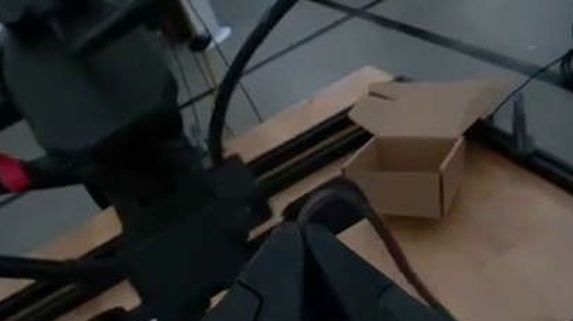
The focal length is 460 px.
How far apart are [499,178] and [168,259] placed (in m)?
0.46

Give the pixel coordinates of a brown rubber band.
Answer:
(361,206)

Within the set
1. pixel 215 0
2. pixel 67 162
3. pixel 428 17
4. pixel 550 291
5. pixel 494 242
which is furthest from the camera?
pixel 215 0

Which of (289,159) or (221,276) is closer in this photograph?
(221,276)

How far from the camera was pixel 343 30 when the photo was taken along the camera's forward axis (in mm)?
2737

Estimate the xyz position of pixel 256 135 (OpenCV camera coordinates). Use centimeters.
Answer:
(-5.1, -4.1, 76.3)

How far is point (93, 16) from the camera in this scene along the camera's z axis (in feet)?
0.60

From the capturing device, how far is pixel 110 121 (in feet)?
0.56

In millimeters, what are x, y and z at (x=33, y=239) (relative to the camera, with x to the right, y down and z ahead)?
(-1159, 361, 2017)

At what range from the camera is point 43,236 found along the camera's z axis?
2.01 meters

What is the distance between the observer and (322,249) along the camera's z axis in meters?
0.09

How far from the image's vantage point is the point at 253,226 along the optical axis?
19.4cm

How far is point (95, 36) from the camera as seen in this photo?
175 millimetres

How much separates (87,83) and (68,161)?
3.1cm

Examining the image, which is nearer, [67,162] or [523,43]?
[67,162]

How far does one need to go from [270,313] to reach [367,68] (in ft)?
2.59

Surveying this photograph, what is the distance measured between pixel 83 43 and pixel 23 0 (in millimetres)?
33

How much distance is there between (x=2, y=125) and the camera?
2.652 feet
